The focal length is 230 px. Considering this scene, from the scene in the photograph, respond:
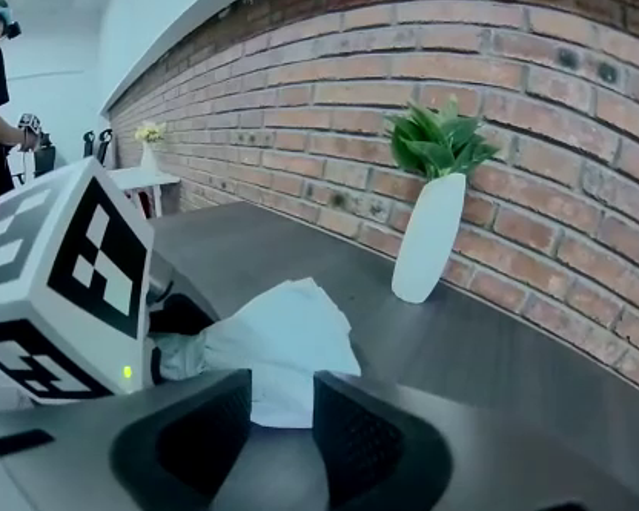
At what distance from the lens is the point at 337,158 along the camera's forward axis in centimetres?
51.3

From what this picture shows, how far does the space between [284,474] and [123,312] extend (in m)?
0.172

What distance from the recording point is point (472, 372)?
254 mm

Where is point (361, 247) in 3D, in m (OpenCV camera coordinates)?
(0.096, -0.018, 0.532)

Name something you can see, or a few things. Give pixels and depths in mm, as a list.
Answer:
- umbrella (278,332): 157 mm

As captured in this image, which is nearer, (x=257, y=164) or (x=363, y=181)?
(x=363, y=181)

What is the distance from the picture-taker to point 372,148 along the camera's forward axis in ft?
1.503

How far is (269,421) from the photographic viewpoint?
0.151 m

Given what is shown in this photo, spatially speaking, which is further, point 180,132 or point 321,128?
point 180,132

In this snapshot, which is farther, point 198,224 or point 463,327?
point 198,224

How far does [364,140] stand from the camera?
1.514 feet

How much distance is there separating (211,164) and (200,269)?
2.124ft

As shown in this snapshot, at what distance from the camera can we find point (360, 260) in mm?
477

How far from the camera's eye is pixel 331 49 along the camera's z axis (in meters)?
0.428

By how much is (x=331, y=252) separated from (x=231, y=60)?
2.375 ft

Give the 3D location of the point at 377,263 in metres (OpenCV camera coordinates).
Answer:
(0.118, 0.015, 0.477)

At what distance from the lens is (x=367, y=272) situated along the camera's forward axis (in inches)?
17.22

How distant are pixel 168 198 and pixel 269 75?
3.403ft
